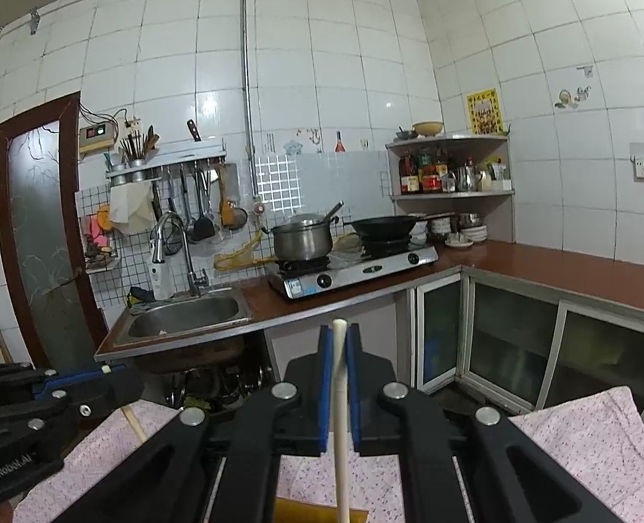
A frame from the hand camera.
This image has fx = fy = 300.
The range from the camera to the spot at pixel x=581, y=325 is 744 mm.
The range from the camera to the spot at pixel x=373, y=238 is 1350 mm.
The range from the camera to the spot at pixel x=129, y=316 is 1075 mm.
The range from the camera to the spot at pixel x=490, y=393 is 1189 mm.
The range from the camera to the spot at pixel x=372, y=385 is 84 mm.
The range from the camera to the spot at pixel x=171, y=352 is 923 mm.
